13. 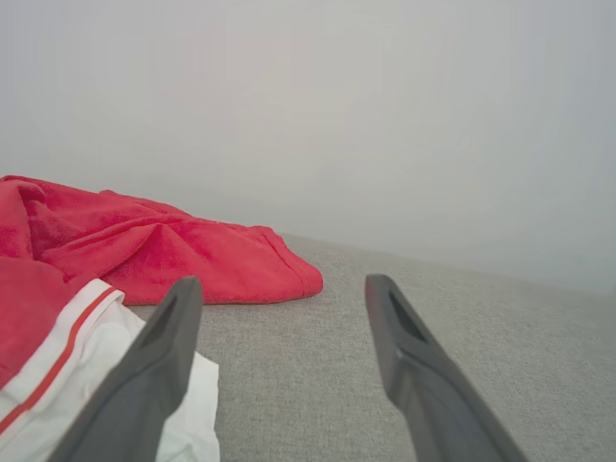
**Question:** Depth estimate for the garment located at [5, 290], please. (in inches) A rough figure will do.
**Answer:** 7 in

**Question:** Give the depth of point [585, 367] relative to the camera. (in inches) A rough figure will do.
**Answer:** 13 in

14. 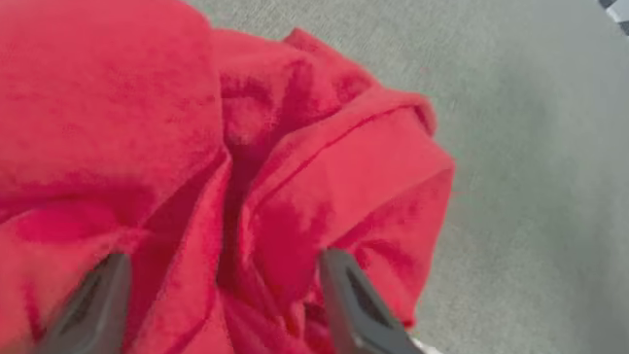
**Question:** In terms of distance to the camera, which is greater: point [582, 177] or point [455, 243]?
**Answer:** Point [582, 177]

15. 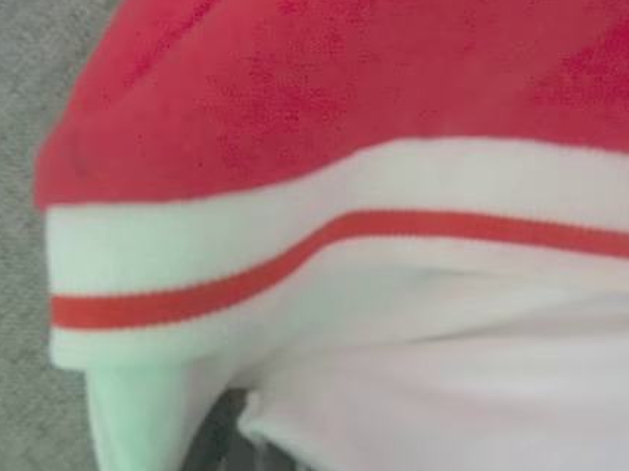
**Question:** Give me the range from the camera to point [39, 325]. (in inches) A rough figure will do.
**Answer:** 6 in

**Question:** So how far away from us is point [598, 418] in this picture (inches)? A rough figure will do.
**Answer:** 5 in

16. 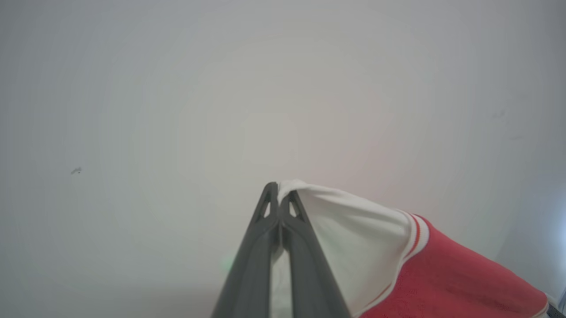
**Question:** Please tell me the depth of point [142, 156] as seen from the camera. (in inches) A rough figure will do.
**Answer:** 9 in

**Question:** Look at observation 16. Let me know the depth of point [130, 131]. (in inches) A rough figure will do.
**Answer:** 9 in

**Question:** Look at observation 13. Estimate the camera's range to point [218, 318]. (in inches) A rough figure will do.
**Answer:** 11 in

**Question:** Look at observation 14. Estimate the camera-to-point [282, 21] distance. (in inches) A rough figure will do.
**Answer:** 9 in

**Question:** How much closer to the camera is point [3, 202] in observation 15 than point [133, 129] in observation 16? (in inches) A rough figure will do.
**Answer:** 3 in

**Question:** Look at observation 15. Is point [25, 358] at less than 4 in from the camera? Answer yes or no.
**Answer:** No

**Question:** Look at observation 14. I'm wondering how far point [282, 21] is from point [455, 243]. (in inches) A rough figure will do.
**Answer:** 5 in

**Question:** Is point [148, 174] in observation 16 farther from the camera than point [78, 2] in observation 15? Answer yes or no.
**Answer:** Yes

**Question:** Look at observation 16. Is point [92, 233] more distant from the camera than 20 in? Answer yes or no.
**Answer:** No

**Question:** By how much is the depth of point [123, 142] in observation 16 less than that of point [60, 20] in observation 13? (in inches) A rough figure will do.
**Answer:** 8 in

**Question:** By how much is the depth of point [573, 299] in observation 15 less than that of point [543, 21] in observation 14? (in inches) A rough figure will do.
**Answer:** 10 in

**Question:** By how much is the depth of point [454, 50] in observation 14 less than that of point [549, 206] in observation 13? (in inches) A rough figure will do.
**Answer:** 13 in

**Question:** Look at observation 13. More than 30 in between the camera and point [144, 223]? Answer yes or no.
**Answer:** No

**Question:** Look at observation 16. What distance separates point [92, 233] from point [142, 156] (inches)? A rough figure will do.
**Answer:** 4 in

